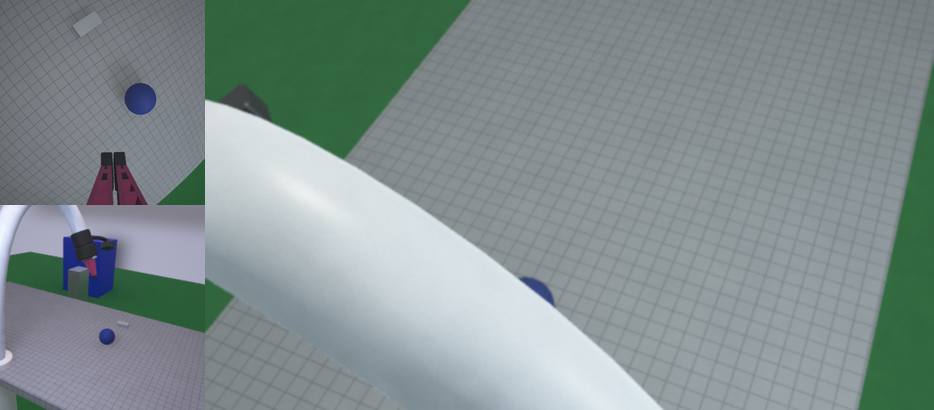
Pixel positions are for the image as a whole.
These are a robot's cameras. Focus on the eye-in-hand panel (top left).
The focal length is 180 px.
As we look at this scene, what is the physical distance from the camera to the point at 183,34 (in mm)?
345

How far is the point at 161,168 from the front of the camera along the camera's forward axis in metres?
0.404

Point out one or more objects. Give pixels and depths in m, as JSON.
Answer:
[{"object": "block", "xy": [86, 24], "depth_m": 0.268}, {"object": "ball", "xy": [140, 99], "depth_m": 0.283}]

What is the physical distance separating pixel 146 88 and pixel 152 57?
0.271 feet

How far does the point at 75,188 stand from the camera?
1.126ft

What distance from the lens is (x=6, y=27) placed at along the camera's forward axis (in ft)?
0.801

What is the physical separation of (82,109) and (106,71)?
0.078 metres

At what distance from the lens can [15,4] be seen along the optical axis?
23.9 centimetres

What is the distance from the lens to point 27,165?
11.90 inches

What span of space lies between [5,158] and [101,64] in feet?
0.804

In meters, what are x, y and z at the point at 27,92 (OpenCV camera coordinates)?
(-0.124, -0.016, 0.278)

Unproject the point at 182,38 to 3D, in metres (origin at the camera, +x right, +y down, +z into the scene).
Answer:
(0.173, -0.139, 0.346)

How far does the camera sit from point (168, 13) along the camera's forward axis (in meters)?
0.323

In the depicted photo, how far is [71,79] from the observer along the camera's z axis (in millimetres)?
296

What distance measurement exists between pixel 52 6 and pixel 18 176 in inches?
12.31
